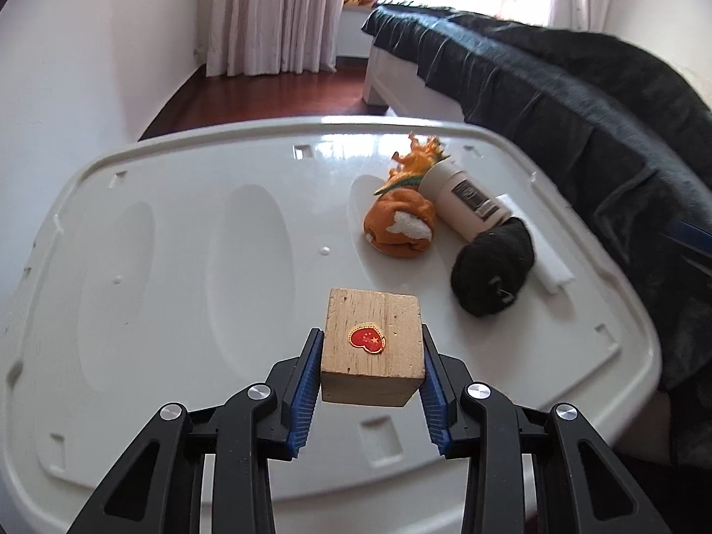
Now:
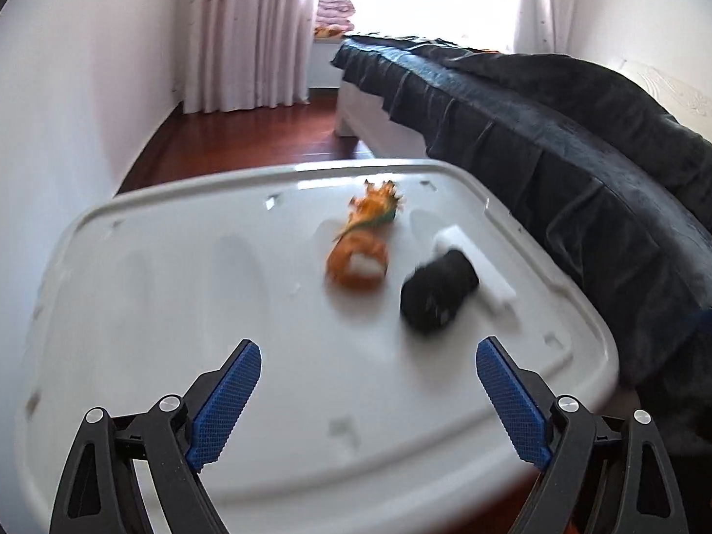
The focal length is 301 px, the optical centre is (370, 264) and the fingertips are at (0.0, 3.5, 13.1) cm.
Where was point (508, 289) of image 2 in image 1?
[563, 269]
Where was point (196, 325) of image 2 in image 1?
[203, 287]
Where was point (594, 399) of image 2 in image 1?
[639, 401]
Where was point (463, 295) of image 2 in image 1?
[526, 271]
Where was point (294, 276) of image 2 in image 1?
[323, 235]
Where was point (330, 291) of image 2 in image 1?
[366, 254]
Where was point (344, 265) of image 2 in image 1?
[386, 225]
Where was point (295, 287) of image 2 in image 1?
[323, 248]
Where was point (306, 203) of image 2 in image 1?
[340, 156]
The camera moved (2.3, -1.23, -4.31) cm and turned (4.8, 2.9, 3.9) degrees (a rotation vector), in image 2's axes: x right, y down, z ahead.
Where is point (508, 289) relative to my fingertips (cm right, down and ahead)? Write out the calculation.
In image 1: (563, 269)
Lens distortion: too large to triangulate
Depth by eye: about 28.1 cm
Right of the camera: about 13.9 cm
Down from the camera: about 2.5 cm
Offset = (right, down, depth) - fingertips = (13.9, 2.5, 28.1) - (0.0, 3.5, 13.1) = (13.9, -1.0, 15.0) cm
Would closing now pinch that exact spot? no
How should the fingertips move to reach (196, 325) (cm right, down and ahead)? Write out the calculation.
In image 1: (203, 287)
Lens distortion: too large to triangulate
Depth by eye: about 22.1 cm
Right of the camera: about -14.8 cm
Down from the camera: about 5.2 cm
Offset = (right, down, depth) - fingertips = (-14.8, 5.2, 22.1) - (0.0, 3.5, 13.1) = (-14.8, 1.7, 9.0) cm
Would closing now pinch that exact spot? no
